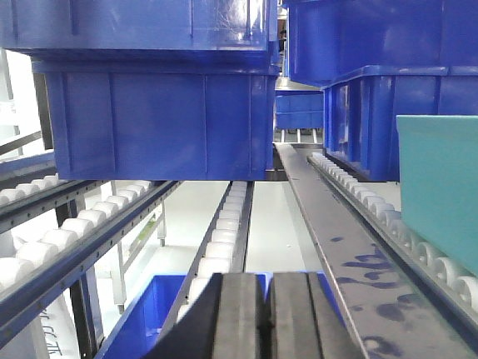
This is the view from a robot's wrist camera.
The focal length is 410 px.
If the image is split into two equal columns numbered 0 and 1 from the left, which holds the glossy blue plastic bin at [337, 37], column 0 or column 1?
Answer: Column 1.
Could the gripper sweep through the whole right half of the photo and hit the glossy blue plastic bin at [337, 37]?
Answer: Yes.
